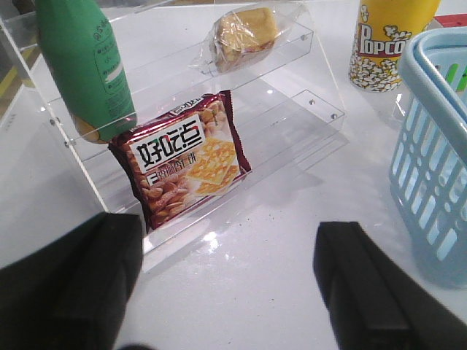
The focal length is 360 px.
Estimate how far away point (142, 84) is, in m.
0.632
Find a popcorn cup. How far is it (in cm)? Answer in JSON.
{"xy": [388, 22], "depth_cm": 49.9}
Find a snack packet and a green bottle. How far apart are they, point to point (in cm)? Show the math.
Snack packet: pixel (182, 158), depth ≈ 38.4 cm
Green bottle: pixel (76, 39), depth ≈ 30.3 cm
Offset across the image ≈ 12.6 cm
Depth offset = 38.4 - 30.3 = 8.1 cm
Distance = √(offset across the image² + depth offset²) = √(12.6² + 8.1²) = 15.0 cm
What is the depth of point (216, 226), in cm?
42.5
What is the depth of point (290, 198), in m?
0.450
